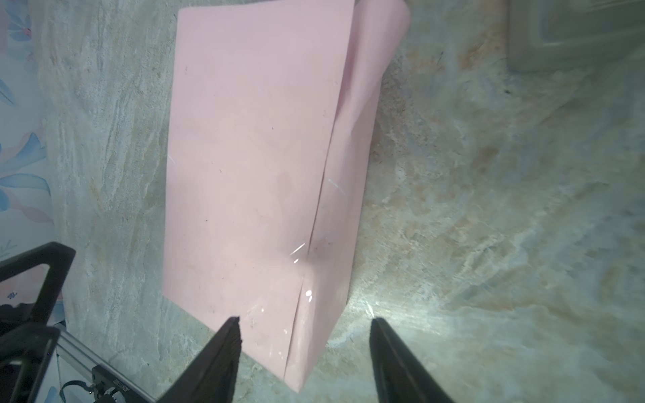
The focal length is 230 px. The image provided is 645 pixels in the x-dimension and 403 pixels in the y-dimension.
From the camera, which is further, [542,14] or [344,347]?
[344,347]

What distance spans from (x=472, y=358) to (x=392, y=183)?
0.130 m

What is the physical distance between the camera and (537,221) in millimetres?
139

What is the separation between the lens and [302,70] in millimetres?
114

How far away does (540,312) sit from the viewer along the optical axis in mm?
143

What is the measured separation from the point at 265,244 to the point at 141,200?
0.291m

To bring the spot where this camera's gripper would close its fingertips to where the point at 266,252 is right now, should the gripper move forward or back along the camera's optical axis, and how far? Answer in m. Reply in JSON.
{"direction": "forward", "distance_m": 0.039}

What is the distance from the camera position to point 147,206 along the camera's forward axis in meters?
0.324

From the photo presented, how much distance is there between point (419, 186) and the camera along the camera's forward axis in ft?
0.545

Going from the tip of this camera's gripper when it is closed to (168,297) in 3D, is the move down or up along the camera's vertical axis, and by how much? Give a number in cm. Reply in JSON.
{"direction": "down", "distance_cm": 2.2}

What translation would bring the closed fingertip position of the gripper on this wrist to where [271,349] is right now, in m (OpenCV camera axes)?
(-0.019, 0.032, 0.040)

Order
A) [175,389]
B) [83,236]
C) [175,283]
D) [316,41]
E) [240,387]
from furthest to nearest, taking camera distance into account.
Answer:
[83,236] → [175,283] → [316,41] → [240,387] → [175,389]

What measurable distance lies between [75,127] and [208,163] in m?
0.439

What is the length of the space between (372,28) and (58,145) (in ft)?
2.024

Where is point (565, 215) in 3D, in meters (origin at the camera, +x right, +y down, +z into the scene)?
(0.154, 0.007, 0.133)

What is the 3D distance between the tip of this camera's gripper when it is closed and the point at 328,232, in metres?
0.045

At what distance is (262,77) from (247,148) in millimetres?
38

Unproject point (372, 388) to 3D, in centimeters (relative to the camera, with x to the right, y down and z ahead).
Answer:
(5.9, 15.3, 19.7)

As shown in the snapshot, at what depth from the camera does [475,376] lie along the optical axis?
162 millimetres

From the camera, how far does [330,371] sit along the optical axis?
0.703ft

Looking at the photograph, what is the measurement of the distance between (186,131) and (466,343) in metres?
0.243

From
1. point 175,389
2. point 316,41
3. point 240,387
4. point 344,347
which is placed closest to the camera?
point 175,389

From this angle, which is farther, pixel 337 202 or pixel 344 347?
pixel 344 347

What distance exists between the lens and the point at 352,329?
200 millimetres

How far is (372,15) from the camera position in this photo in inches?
3.97

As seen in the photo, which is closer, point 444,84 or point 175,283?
point 444,84

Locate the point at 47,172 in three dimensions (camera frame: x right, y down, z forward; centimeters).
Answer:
(-60.1, -6.4, 52.5)
